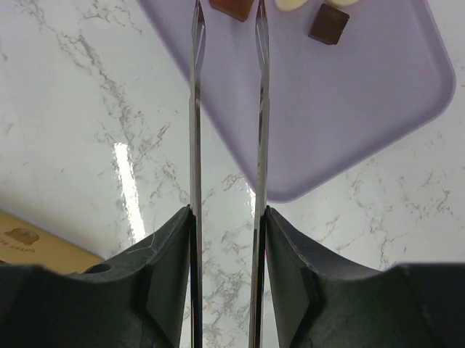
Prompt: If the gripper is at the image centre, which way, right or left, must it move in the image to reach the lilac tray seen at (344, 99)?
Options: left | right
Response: right

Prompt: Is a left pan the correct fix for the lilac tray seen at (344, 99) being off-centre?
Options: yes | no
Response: no

